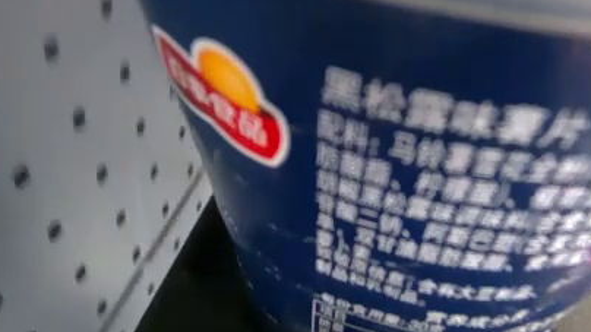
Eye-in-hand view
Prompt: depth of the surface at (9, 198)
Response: The surface at (9, 198) sits about 5.3 inches away.

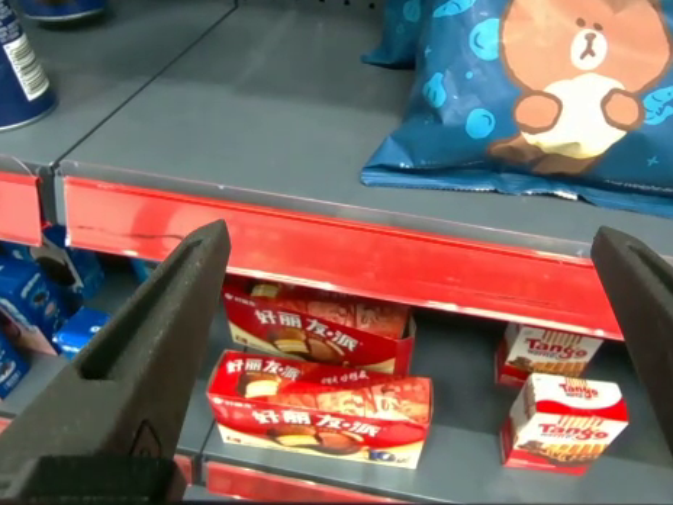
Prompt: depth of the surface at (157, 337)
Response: The surface at (157, 337) sits about 3.4 inches away.

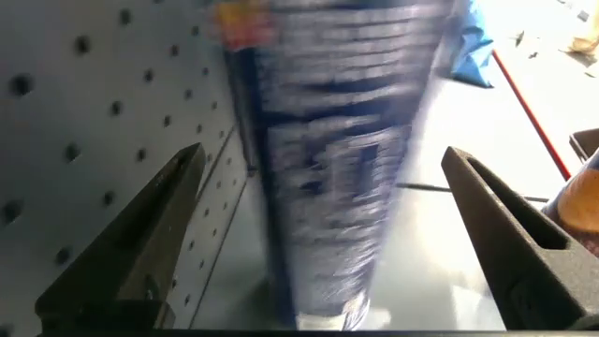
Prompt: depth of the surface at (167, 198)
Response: The surface at (167, 198) sits about 3.7 inches away.

